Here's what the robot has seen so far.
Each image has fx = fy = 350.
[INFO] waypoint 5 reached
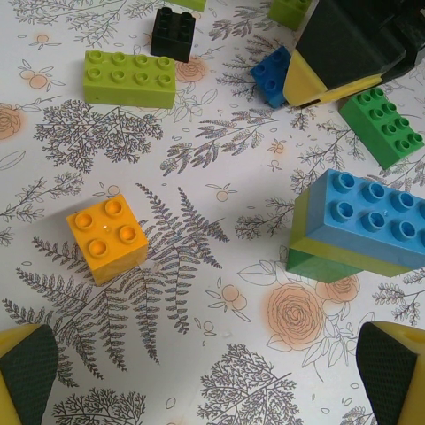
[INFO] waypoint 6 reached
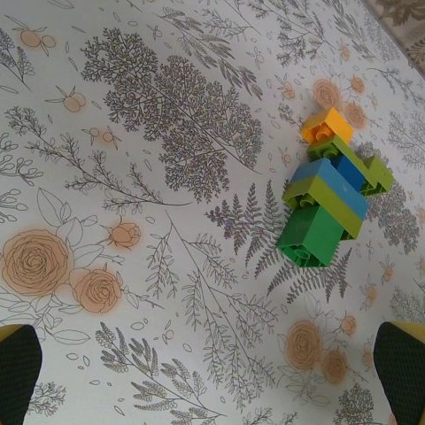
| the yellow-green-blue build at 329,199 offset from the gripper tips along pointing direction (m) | 0.187 |
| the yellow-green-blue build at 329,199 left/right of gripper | right |
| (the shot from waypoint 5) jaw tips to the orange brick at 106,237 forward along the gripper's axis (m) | 0.082 |
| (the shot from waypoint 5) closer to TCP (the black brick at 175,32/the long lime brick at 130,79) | long lime brick |
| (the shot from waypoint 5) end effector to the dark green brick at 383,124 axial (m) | 0.208 |
